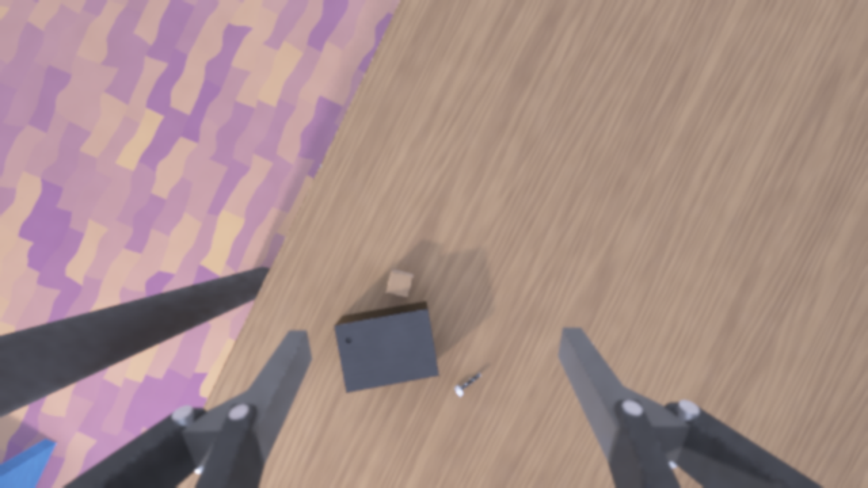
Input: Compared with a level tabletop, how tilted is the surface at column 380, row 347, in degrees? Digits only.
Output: 0
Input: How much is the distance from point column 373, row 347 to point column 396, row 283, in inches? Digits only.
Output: 3
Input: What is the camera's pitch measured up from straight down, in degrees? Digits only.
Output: 4
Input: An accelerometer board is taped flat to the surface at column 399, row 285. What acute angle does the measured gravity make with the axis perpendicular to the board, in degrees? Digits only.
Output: 0
